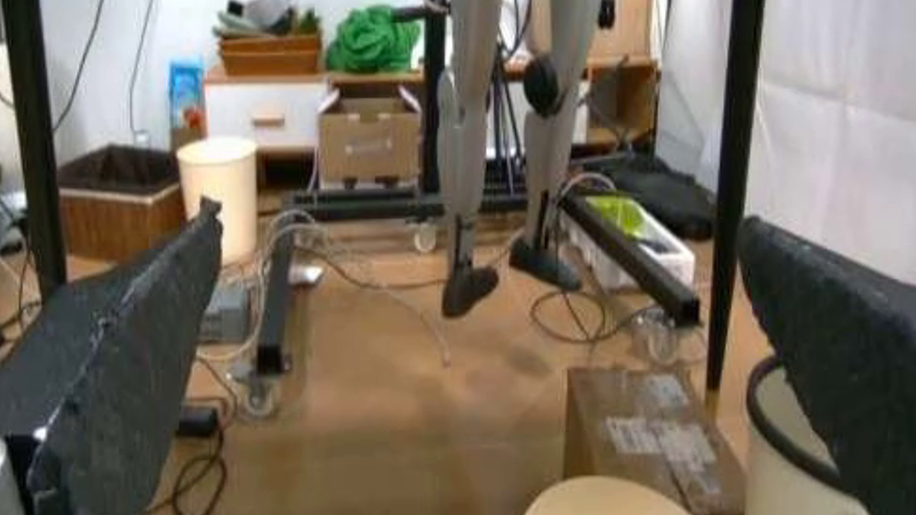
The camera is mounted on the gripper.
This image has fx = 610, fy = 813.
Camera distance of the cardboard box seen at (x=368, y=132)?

About 215.0 centimetres.

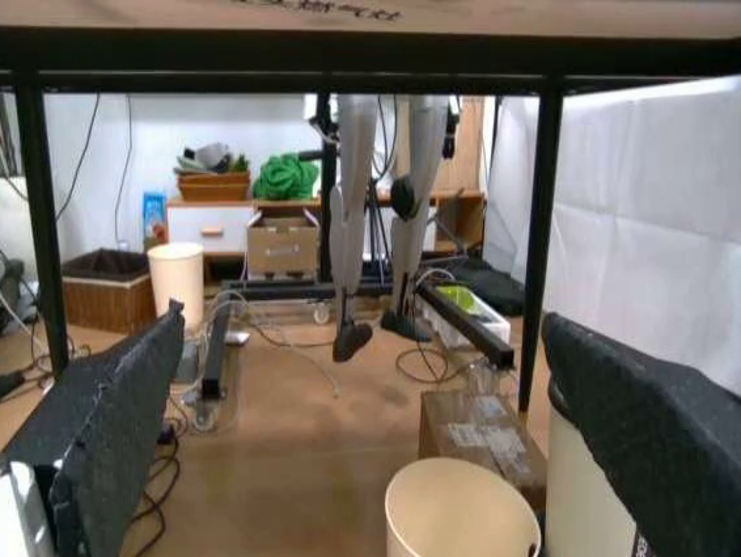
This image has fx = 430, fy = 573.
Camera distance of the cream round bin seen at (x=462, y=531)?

About 73.6 centimetres.

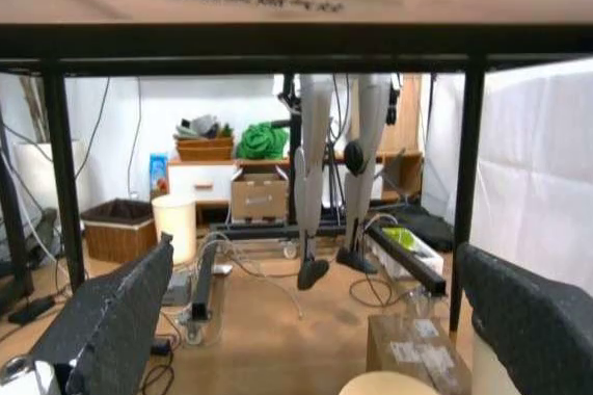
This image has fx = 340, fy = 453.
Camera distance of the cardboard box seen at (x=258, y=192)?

About 212.2 centimetres.

